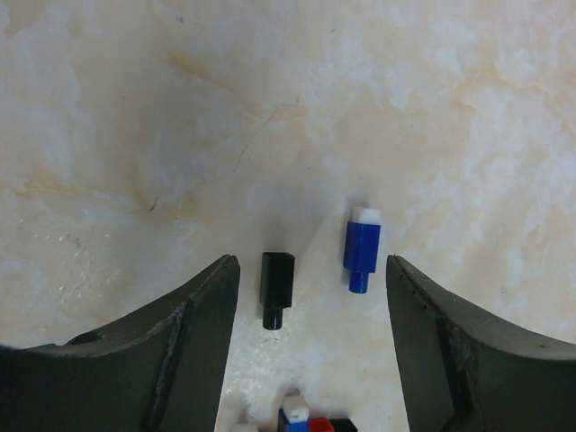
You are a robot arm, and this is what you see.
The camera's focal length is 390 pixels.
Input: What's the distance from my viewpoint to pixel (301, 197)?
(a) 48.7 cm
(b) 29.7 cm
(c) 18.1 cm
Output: (c) 18.1 cm
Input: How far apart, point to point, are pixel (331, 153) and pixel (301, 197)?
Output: 2.6 cm
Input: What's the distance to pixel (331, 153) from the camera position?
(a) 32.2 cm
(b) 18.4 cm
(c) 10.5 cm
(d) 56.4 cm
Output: (b) 18.4 cm
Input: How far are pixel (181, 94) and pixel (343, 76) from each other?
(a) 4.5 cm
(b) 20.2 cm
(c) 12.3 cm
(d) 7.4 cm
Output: (d) 7.4 cm
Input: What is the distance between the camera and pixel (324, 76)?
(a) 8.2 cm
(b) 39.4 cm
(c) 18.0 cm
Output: (c) 18.0 cm
